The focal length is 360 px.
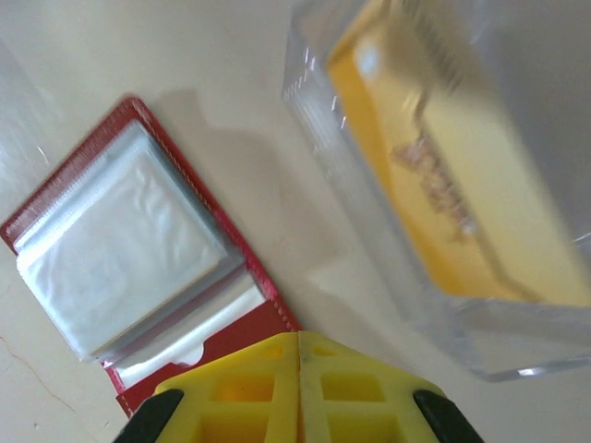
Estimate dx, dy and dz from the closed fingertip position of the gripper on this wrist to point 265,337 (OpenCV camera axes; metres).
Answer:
(-0.013, 0.014, 0.055)

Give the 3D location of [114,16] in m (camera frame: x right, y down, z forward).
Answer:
(-0.072, -0.083, 0.146)

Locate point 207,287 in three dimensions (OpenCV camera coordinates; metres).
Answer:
(-0.035, 0.027, 0.149)

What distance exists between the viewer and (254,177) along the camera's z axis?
143mm

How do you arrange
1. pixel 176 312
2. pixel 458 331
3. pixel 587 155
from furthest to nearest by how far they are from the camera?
pixel 176 312 → pixel 458 331 → pixel 587 155

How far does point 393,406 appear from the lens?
5.9 cm

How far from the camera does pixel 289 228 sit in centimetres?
14.3

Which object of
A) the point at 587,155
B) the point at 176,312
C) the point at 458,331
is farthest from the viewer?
the point at 176,312

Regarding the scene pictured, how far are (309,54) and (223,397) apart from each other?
112mm

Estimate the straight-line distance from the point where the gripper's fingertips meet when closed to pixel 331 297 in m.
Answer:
0.051

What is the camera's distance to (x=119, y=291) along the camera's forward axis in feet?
0.511

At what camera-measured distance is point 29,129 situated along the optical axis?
0.167 m

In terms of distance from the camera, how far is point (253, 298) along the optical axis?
5.85 inches

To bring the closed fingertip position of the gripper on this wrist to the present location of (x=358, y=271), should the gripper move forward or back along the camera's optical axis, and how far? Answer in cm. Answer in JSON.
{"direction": "forward", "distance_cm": 4.5}

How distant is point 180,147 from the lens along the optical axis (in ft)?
0.488

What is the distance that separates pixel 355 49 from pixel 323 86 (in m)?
0.031

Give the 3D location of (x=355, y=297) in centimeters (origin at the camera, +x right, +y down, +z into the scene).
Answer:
(2.4, 3.0, 14.1)

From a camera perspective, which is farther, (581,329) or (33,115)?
(33,115)

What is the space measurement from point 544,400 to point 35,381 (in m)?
0.243

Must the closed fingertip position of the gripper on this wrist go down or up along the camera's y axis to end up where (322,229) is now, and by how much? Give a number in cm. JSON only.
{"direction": "up", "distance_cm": 3.1}

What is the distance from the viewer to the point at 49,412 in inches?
7.83

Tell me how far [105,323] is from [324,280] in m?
0.100

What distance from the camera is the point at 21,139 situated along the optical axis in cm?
16.9

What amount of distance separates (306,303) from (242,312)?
27mm

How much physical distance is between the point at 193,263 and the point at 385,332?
3.14 inches

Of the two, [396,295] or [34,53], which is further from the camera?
[34,53]

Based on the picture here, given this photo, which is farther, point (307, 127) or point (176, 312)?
point (176, 312)
